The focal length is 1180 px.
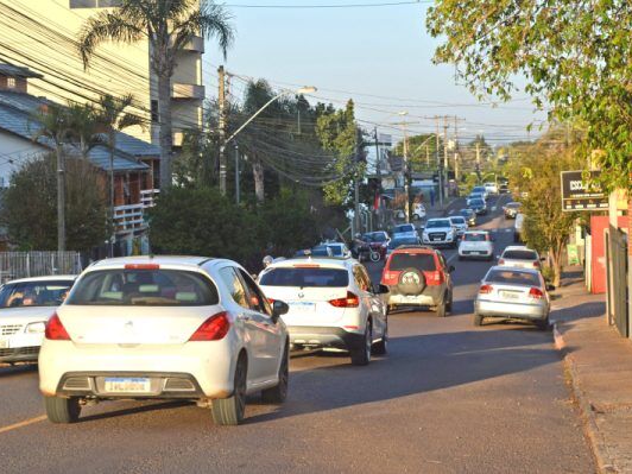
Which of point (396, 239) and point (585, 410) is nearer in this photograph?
point (585, 410)

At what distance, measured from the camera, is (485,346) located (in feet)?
81.8

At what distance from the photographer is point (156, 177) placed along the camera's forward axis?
69.9 m

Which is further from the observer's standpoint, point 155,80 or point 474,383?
point 155,80

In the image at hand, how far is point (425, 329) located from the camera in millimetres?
30142

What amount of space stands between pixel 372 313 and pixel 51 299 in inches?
206

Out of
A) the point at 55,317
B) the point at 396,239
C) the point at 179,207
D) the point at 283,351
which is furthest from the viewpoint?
the point at 396,239

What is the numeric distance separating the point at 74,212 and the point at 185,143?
30.2 metres

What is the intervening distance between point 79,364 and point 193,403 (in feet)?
7.72

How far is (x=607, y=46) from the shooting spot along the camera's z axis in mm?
13340

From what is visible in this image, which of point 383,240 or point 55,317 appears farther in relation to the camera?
point 383,240

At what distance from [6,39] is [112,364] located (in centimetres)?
7121

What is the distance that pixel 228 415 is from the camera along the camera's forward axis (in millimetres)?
11011

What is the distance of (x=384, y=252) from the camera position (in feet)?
234

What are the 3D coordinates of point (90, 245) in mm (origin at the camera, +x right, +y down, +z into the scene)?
(-8153, 301, 42764)

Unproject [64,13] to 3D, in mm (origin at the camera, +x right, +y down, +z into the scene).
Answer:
(-16220, -14418, 76216)

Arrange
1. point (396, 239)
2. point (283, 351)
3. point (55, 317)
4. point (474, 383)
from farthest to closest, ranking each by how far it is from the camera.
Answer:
point (396, 239), point (474, 383), point (283, 351), point (55, 317)

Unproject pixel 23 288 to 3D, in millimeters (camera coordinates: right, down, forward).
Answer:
(-4722, 824, 19034)

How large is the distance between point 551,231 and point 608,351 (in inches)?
1124

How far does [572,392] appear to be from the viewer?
52.0 ft

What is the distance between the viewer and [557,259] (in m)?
50.9

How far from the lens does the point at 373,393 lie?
1463 cm

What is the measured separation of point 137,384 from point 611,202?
27.2 m
